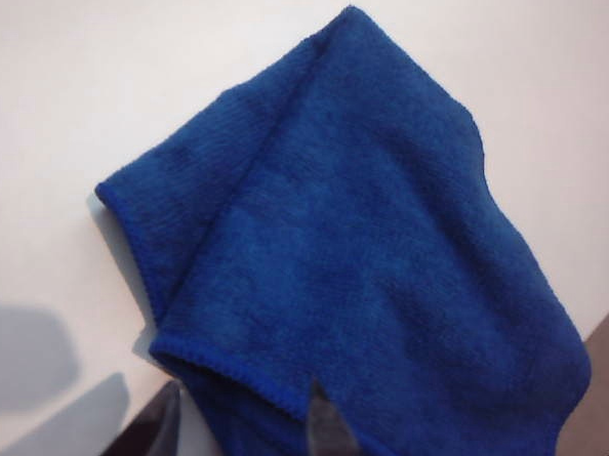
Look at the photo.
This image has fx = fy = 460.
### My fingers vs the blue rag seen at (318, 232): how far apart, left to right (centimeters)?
Estimate: 1.9 cm to the right.

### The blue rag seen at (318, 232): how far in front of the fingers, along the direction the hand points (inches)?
2.9 in from the fingertips.

